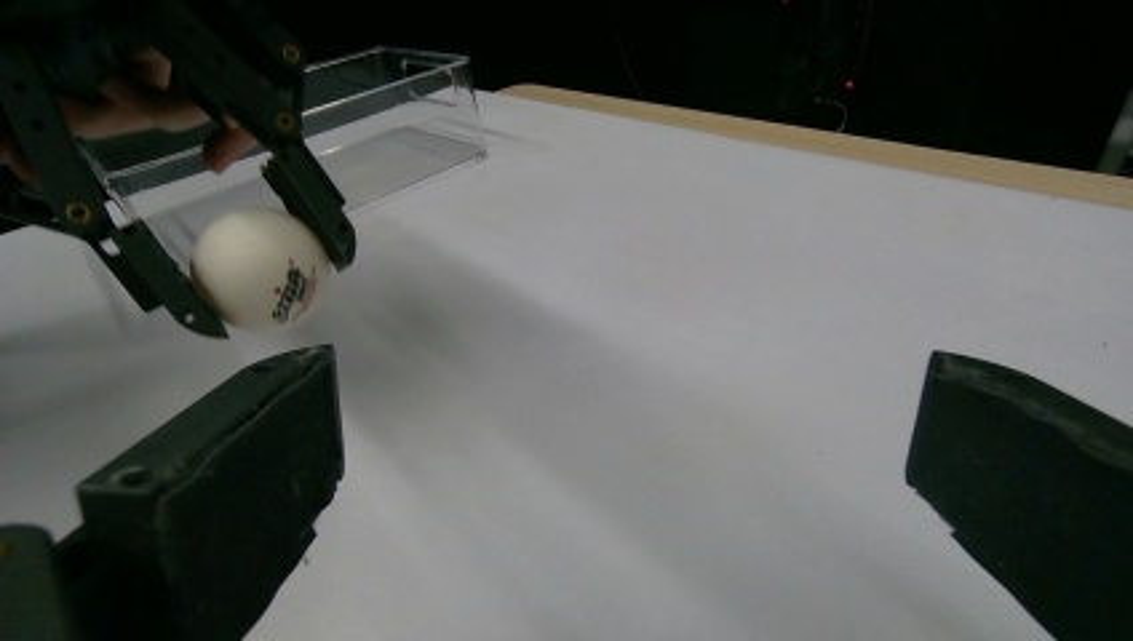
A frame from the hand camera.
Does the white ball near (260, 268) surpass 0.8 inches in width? yes
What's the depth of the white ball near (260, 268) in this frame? 6.8 inches
